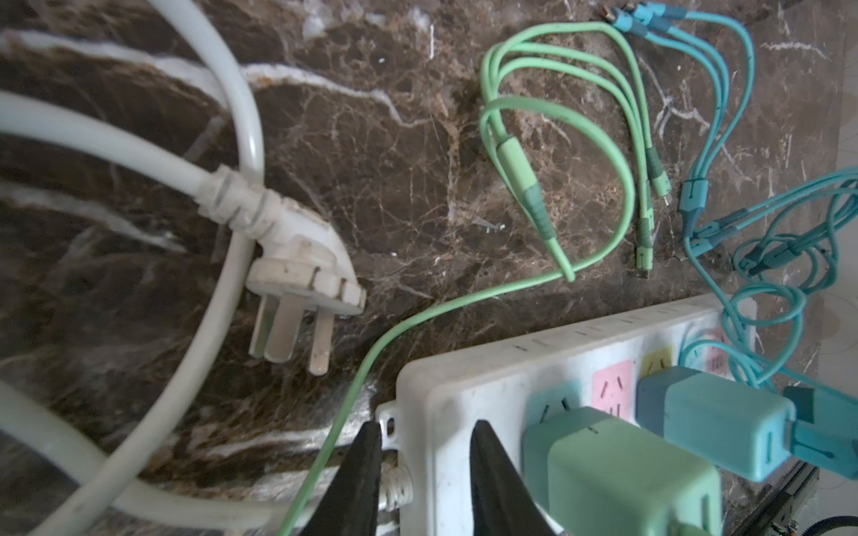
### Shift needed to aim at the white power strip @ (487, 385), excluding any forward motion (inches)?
right by 0.9 and up by 0.2

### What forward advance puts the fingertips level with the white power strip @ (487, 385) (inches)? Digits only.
0.6

